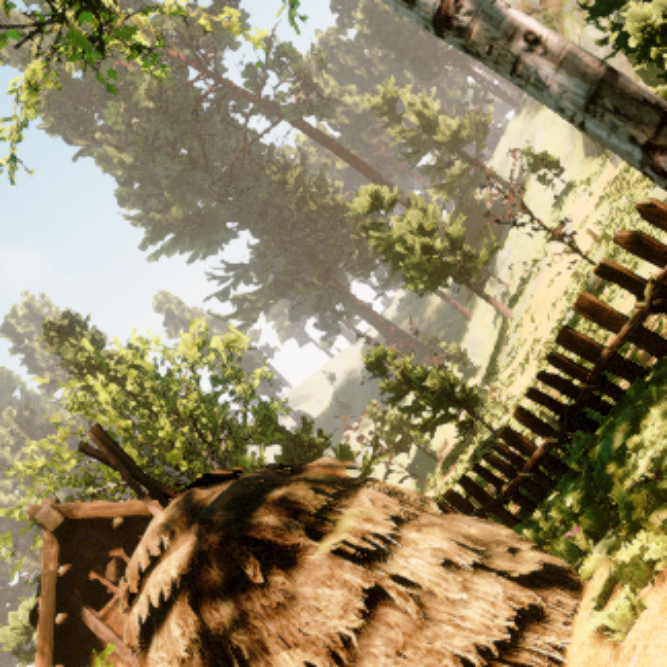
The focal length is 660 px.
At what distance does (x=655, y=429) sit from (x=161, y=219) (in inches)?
2847

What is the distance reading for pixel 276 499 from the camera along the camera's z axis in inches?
195

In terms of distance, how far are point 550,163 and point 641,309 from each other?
1270 inches

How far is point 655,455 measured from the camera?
6155 millimetres

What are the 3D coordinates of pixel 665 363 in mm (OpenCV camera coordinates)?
(3680, 327, 6878)

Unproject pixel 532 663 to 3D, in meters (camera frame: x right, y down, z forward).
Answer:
(1.25, 2.04, 4.03)

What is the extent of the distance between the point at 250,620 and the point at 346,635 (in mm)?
627

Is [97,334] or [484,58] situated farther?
[97,334]

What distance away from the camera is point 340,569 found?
14.5 feet

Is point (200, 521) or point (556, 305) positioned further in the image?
point (556, 305)

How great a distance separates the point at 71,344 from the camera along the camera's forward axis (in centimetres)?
4054

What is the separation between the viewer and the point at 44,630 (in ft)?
50.0

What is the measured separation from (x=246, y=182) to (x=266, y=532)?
6769cm

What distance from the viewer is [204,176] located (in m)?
74.6

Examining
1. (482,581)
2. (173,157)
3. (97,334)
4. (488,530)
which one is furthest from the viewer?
(173,157)

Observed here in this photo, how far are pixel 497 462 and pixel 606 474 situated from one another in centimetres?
326

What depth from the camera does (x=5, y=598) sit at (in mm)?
83446

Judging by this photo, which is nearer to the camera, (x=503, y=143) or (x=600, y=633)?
(x=600, y=633)

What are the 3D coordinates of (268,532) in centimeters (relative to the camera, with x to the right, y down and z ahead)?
(-42, 136, 467)

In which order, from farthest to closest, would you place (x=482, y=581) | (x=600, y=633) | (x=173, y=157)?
(x=173, y=157) > (x=482, y=581) > (x=600, y=633)

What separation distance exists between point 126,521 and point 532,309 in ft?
76.3

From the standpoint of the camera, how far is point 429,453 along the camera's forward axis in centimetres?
4548

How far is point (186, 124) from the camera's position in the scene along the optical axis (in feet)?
222
